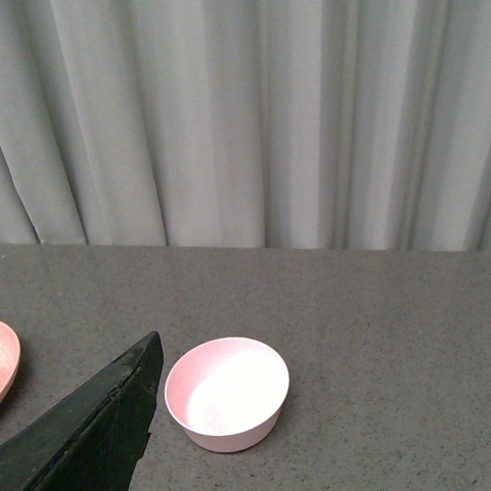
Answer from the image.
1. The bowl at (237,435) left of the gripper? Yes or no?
yes
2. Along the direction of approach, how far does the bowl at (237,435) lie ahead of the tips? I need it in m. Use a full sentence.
Measured along the approach axis, the fingertips are short of the bowl at (237,435) by 0.152 metres.
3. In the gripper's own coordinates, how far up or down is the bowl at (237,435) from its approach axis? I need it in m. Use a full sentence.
For the arm to point straight at the bowl at (237,435), its up/down shift in the gripper frame is 0.250 metres down.
